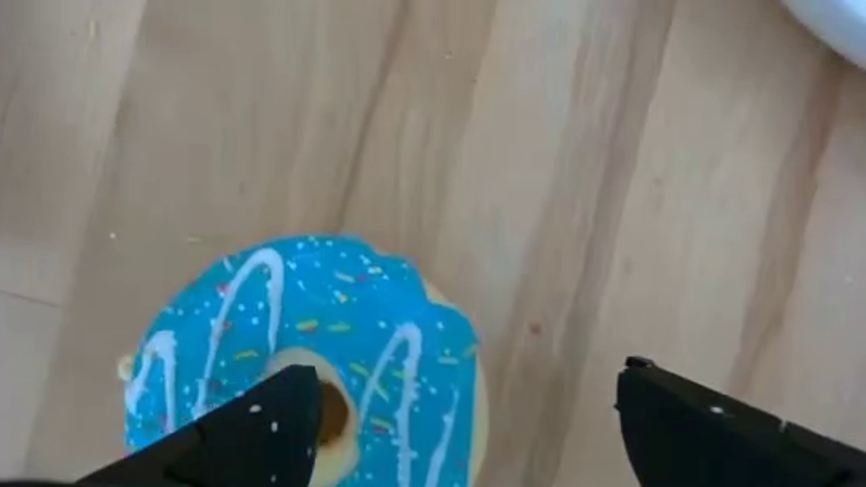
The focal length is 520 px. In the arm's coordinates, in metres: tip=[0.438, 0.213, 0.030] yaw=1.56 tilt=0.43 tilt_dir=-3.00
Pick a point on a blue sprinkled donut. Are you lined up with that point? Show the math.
Blue sprinkled donut: pixel (379, 347)
Where the gripper would land: (469, 376)
Offset right in the picture ≈ -0.019 m
Offset up in the picture ≈ 0.006 m
Picture right, in the arm's axes = (cos(yaw), sin(yaw)) = (cos(1.56), sin(1.56)) = (0.011, 1.000)
Picture up, in the arm's axes = (-sin(yaw), cos(yaw)) = (-1.000, 0.011)
Move = offset right × picture right + offset up × picture up = -0.019 × (0.011, 1.000) + 0.006 × (-1.000, 0.011) = (-0.006, -0.019) m
New position = tip + move = (0.438, 0.213) + (-0.006, -0.019) = (0.432, 0.194) m
Length of the move = √((-0.006)² + (-0.019)²) = 0.01992 m
Lined up (within 0.02 m)? 0.01992 < 0.02, so yes
